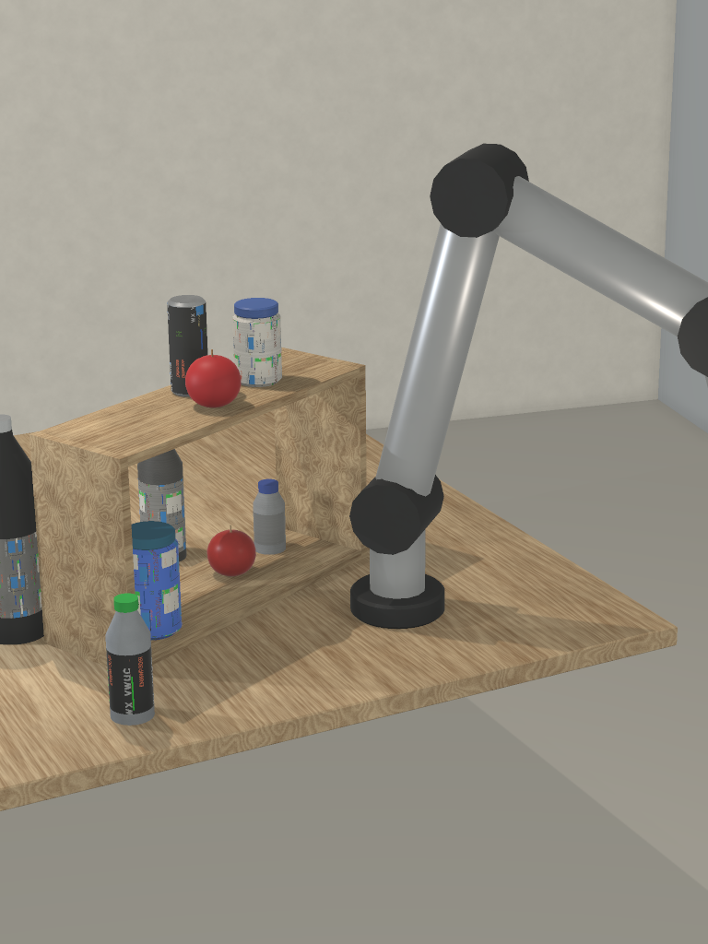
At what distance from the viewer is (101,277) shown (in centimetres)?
578.7

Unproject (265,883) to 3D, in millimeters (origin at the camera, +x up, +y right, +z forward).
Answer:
(-794, -172, 3643)

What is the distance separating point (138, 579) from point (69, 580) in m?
0.091

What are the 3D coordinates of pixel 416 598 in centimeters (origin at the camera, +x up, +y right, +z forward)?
(-17.6, 8.6, 261.9)

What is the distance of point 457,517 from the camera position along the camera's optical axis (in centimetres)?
300.2

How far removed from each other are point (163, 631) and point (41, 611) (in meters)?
0.177

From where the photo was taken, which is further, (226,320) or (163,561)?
(226,320)

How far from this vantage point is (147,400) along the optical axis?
8.547 ft

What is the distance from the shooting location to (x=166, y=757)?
2.293 m

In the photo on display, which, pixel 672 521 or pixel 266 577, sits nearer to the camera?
pixel 266 577

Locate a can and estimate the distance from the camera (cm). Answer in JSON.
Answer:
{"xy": [185, 337], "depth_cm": 258.4}

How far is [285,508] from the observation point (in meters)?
2.914

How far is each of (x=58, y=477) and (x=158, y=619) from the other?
0.781 ft

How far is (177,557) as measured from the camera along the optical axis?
253.6 cm

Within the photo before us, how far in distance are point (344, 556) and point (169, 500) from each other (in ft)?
0.897

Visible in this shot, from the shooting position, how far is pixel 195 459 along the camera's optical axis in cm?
327.4

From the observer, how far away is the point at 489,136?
5.991m

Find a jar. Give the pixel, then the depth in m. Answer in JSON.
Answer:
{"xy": [157, 577], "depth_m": 2.514}

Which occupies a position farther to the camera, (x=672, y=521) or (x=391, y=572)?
(x=672, y=521)
